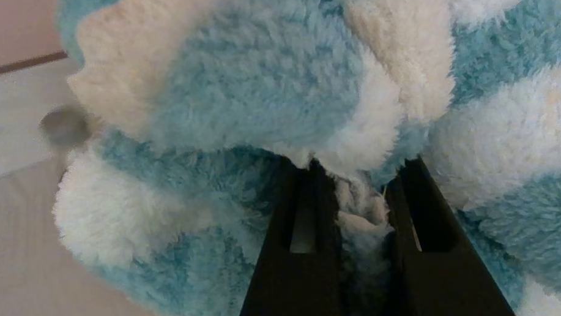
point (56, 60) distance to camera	55.6 centimetres
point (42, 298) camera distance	49.4 centimetres
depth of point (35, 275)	51.6 centimetres
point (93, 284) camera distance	50.2 centimetres
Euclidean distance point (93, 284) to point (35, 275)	7.5 centimetres
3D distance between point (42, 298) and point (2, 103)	25.5 centimetres
